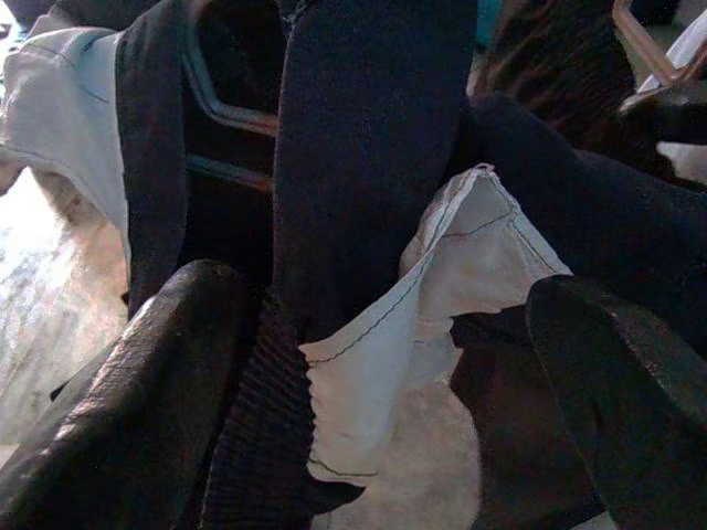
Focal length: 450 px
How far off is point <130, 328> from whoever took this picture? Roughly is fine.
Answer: Looks like 0.07m.
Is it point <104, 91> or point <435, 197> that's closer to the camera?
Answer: Point <435, 197>, it seems.
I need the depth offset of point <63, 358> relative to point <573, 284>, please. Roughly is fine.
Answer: 0.76m farther.
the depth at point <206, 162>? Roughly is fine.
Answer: 0.13m or so.
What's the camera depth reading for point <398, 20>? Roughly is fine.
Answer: Its depth is about 0.10m.
